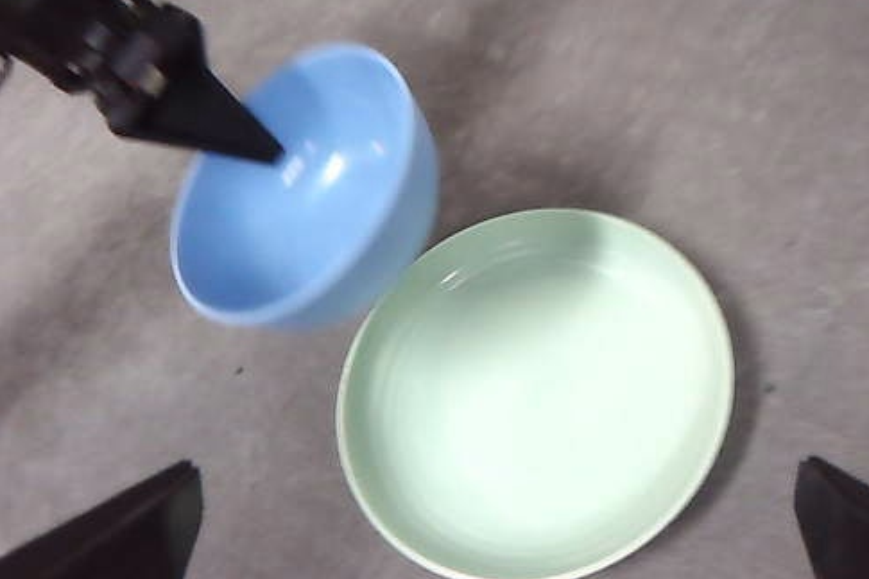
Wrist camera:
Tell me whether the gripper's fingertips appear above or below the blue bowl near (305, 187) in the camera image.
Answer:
below
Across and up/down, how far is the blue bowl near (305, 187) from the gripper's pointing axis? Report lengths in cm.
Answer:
left: 10.0 cm / down: 2.9 cm
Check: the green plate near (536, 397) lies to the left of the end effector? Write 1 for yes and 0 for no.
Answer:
0
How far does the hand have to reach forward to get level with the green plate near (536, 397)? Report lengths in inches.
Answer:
10.4 in
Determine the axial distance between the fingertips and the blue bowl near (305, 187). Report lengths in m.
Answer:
0.307 m
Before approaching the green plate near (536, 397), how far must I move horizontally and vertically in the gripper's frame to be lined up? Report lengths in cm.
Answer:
right: 1.9 cm / down: 12.9 cm
